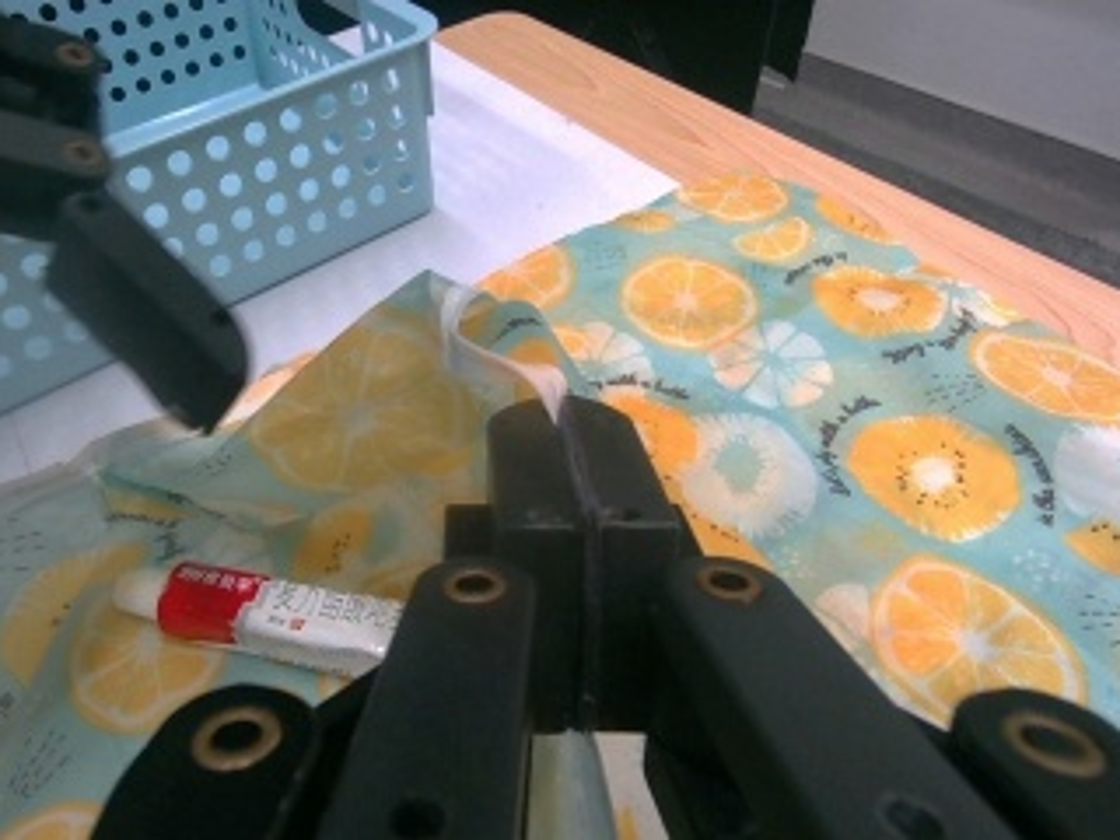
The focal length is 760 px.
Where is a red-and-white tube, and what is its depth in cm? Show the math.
Pixel: (302, 624)
Endpoints: (246, 652), (262, 576)
Size in the image = sqrt((262 - 246)^2 + (652 - 576)^2) = 78 px
Actual size: about 2.1 cm
Distance = focal length * actual size / size in the image = 760 * 2.1 / 78 = 20.5 cm
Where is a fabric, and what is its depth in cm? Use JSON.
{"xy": [904, 453], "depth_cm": 24.0}
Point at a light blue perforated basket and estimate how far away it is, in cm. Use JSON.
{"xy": [267, 138], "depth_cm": 28.3}
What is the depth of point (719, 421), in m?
0.26
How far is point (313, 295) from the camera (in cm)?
32.5
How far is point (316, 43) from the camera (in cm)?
39.6
